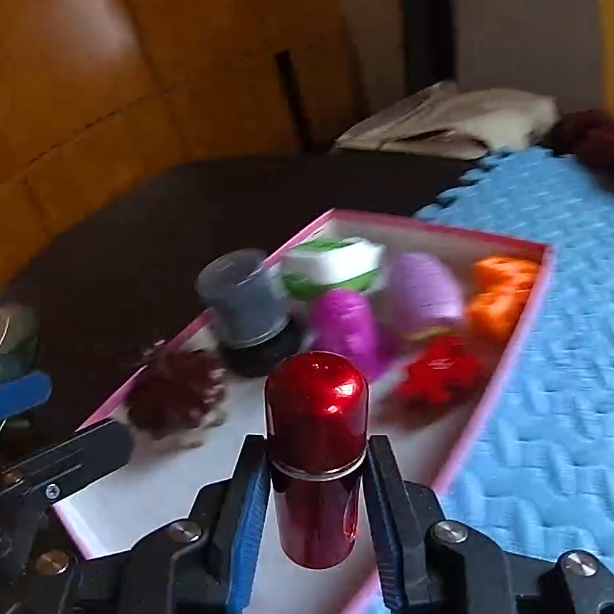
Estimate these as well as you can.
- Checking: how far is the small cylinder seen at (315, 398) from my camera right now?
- The camera is 10.0 cm from the small cylinder seen at (315, 398).
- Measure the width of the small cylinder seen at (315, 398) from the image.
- I'd put it at 2.3 cm.
